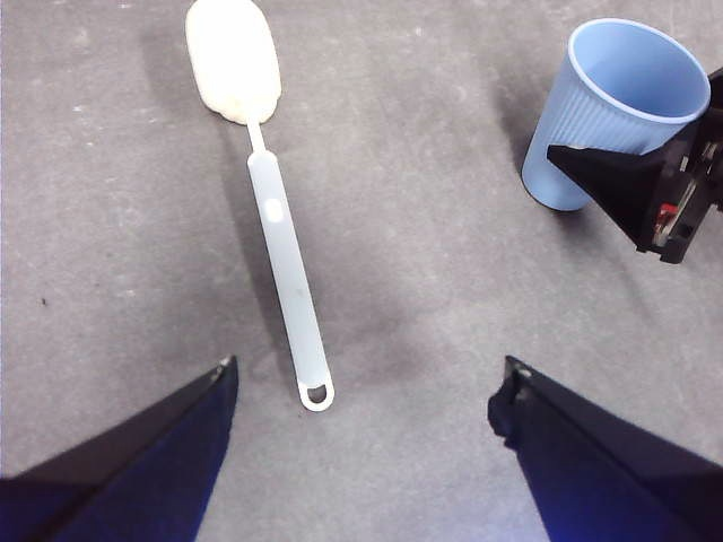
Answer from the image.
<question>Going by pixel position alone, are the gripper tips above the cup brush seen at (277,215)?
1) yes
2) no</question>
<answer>2</answer>
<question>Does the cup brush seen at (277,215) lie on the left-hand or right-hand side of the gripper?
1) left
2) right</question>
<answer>1</answer>
